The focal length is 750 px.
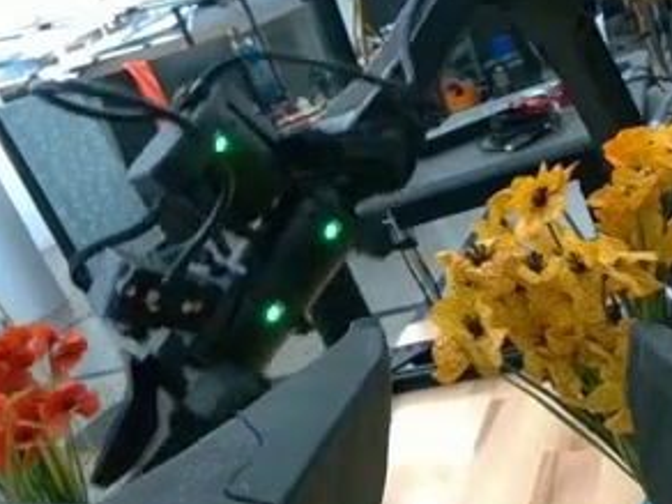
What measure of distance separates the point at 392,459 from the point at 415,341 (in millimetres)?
221

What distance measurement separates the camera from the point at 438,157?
51.60 inches

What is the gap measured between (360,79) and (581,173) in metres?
0.625

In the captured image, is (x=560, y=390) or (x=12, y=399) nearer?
(x=560, y=390)

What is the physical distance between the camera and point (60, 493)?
1.572ft

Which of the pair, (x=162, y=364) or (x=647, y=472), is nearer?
(x=647, y=472)

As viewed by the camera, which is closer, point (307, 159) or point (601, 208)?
point (601, 208)

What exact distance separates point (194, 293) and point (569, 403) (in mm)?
207

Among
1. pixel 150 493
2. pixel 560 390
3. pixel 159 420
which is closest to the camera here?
pixel 150 493

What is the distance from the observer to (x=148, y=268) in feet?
1.335

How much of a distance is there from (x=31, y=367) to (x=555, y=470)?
413 mm

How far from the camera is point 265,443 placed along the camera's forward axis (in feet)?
0.235

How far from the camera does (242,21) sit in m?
5.213

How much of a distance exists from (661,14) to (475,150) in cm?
265.0

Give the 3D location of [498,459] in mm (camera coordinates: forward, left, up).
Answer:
(676, -150, -190)

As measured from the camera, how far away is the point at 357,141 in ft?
1.464

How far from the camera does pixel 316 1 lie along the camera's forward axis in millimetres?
1169

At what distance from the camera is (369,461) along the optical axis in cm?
9.1

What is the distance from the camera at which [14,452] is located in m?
0.410

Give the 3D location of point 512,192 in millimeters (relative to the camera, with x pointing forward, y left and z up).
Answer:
(335, -81, 28)

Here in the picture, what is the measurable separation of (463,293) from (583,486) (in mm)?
387

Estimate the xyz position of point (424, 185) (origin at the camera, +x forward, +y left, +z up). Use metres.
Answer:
(1.171, -0.143, 0.106)

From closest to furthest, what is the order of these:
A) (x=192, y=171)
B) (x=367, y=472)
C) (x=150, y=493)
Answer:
1. (x=150, y=493)
2. (x=367, y=472)
3. (x=192, y=171)
